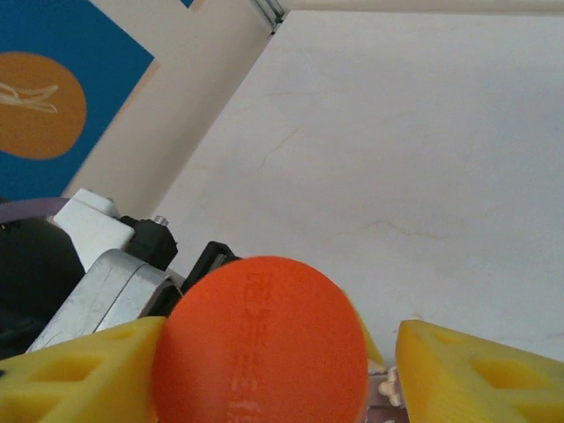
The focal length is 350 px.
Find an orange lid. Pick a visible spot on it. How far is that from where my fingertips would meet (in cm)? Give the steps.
Where the fingertips would meet: pixel (285, 335), depth ≈ 9.4 cm
Orange lid: pixel (261, 345), depth ≈ 7.9 cm
Forward = object depth − fingertip depth = 7.9 − 9.4 = -1.5 cm
Right of the fingertips ≈ -0.6 cm
Down from the fingertips ≈ -0.3 cm
Total distance = √(forward² + right² + down²) = √((-1.5)² + (-0.6)² + (-0.3)²) = 1.6 cm
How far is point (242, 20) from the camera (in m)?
0.703
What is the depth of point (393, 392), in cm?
29.1
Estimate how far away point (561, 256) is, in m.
0.291
